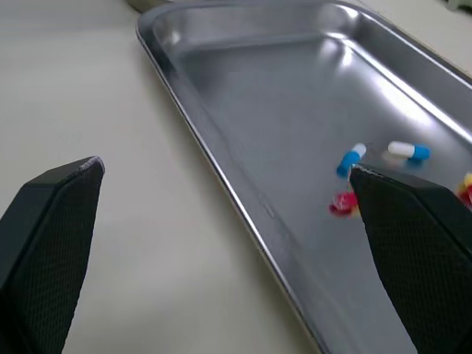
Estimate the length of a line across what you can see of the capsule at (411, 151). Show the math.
Actual size: about 2.5 cm
Opposite edges: (388, 148), (430, 154)
Size in pixels = sqrt((430 - 388)^2 + (154 - 148)^2) = 42 px
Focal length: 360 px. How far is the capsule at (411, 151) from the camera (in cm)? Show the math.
Distance from the camera = focal length * actual size / size in pixels = 360 * 2.5 / 42 = 21.4 cm
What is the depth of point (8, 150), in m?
0.170
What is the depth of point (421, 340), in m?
0.070
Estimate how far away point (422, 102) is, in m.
0.258
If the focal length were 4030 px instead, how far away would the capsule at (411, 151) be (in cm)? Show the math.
Distance from the camera = focal length * actual size / size in pixels = 4030 * 2.5 / 42 = 239.9 cm
